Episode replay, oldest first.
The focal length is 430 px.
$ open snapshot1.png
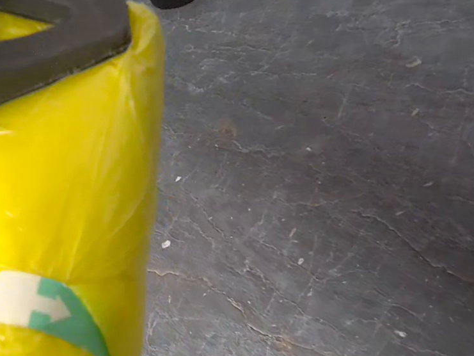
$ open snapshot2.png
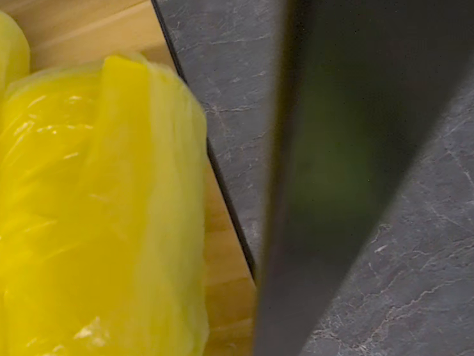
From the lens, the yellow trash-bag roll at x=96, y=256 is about 0.086 meters away.
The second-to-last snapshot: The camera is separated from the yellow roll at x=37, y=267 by 0.089 meters.
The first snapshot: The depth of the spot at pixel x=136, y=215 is 0.110 meters.
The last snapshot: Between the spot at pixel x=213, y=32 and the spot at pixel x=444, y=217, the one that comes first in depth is the spot at pixel x=444, y=217.
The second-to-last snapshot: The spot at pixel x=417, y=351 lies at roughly 0.298 meters from the camera.
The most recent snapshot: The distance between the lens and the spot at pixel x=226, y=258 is 0.144 meters.
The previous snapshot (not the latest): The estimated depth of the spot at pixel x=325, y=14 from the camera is 0.438 meters.
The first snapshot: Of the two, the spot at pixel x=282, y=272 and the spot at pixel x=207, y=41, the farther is the spot at pixel x=207, y=41.
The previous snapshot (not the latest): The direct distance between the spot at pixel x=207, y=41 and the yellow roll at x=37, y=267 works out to 0.405 meters.
